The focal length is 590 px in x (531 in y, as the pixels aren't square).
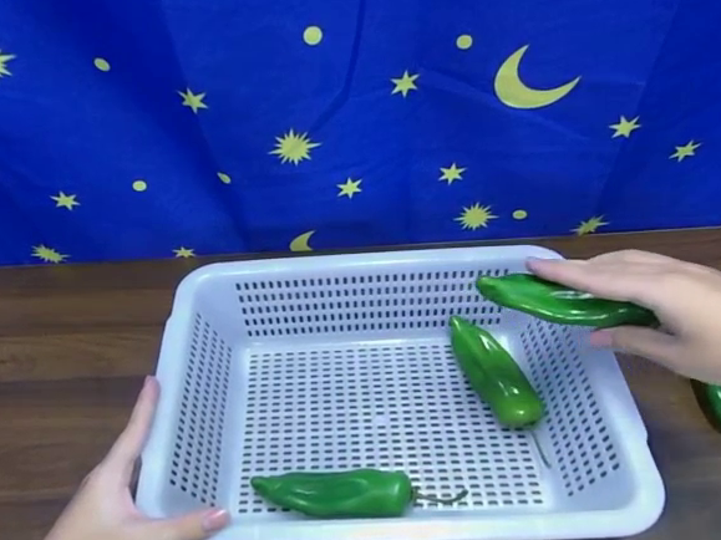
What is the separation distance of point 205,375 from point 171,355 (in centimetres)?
5.0

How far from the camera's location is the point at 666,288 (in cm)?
35.6

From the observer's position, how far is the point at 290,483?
1.523 feet

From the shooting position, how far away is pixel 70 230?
2.074 ft

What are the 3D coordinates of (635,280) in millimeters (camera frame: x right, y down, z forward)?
(164, 7, 367)

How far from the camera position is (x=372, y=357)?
572mm

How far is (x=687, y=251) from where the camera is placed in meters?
0.661

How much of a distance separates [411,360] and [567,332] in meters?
0.148

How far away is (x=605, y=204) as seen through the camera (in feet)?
2.122

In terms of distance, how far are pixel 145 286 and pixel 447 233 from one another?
0.355 metres

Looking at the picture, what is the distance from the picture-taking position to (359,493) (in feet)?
1.459

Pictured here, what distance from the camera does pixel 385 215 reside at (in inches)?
25.65

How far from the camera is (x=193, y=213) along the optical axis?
624mm

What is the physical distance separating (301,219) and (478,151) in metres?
0.199

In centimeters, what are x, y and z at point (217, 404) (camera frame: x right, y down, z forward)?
(-12.8, 13.4, 51.5)

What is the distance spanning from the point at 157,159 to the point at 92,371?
0.247 m

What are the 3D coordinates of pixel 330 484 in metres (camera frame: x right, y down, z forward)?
(-0.024, 0.188, 0.459)
